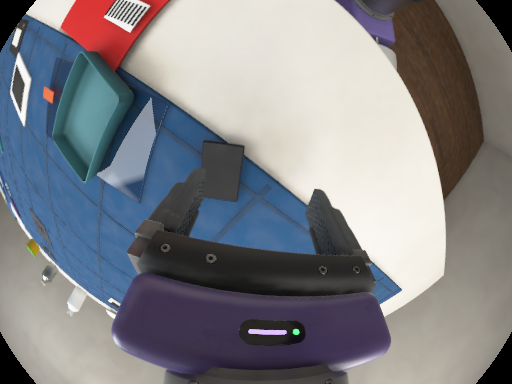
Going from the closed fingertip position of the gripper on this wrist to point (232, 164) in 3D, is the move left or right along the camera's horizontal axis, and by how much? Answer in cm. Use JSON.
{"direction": "left", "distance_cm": 2.7}

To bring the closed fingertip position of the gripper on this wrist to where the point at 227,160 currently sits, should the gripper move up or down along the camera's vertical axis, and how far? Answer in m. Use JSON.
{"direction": "up", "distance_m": 0.034}

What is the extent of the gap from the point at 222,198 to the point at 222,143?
6.6 centimetres

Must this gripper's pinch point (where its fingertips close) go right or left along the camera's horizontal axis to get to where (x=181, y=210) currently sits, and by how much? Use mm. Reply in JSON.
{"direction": "left", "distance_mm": 44}

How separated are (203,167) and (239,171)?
4.0 centimetres

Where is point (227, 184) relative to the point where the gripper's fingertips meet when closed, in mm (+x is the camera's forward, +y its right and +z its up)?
(43, -34, 9)

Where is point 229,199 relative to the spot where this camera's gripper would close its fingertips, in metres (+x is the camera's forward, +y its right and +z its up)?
(0.053, -0.034, -0.009)

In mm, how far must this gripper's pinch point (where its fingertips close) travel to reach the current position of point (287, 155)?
65

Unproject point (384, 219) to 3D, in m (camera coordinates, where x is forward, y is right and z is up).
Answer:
(0.238, 0.216, -0.046)

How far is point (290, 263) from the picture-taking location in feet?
0.21

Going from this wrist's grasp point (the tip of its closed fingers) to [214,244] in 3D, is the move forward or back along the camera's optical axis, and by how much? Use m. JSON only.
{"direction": "back", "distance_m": 0.089}

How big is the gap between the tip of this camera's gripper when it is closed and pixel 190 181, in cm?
6.0

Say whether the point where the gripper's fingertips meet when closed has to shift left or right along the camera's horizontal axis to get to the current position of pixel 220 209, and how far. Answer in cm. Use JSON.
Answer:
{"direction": "left", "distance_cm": 4.8}

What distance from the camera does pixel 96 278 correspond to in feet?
1.36

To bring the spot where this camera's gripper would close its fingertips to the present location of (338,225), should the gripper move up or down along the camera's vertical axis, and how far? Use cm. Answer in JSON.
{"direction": "down", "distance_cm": 2.2}

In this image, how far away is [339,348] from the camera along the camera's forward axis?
33 mm

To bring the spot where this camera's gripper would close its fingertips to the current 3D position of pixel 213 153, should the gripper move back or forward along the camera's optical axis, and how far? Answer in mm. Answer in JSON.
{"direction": "forward", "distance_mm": 24}

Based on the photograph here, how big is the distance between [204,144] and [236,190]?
0.06 meters

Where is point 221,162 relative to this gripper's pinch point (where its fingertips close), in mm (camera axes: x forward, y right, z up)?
(29, -39, 32)

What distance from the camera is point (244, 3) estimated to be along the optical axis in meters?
0.10
